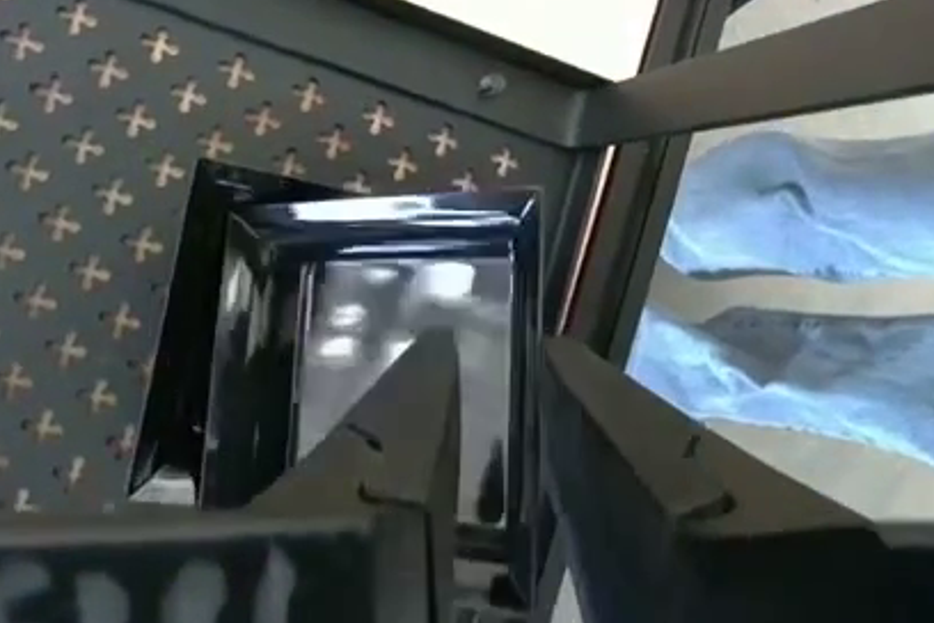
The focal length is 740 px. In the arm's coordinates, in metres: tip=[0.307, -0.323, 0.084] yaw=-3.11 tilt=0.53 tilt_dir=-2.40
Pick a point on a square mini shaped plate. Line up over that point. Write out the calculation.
Square mini shaped plate: pixel (346, 271)
Going straight down, the gripper lands at: (391, 323)
Gap right in the image ≈ -0.009 m
Gap up in the image ≈ 0.010 m
Image right, in the arm's axes = (cos(yaw), sin(yaw)) = (cos(-3.11), sin(-3.11)) = (-1.000, -0.032)
Image up, in the arm's axes = (-sin(yaw), cos(yaw)) = (0.032, -1.000)
Move = gap right × image right + gap up × image up = -0.009 × (-1.000, -0.032) + 0.010 × (0.032, -1.000) = (0.009, -0.010) m
Target = tip + move = (0.307, -0.323) + (0.009, -0.010) = (0.316, -0.333) m
Distance to move = √(0.009² + (-0.010)²) = 0.013 m
Lined up before the move (within 0.02 m)? 0.013 < 0.02, so yes
